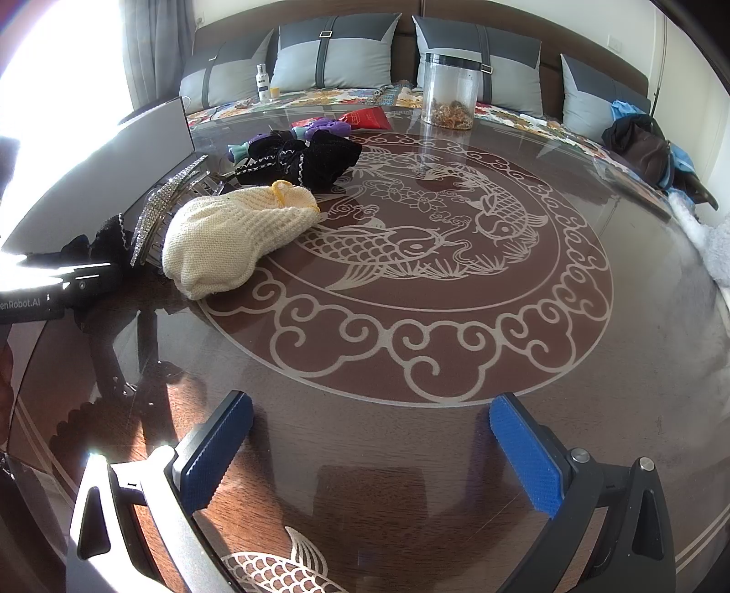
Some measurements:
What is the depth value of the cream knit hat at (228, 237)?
Depth: 12.7 centimetres.
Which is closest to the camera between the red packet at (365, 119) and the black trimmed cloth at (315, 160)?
The black trimmed cloth, it seems.
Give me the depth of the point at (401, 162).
25.0 centimetres.
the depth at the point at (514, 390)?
It's about 11.6 centimetres away.
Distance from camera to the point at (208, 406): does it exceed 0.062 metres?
yes
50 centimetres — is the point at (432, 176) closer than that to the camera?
yes
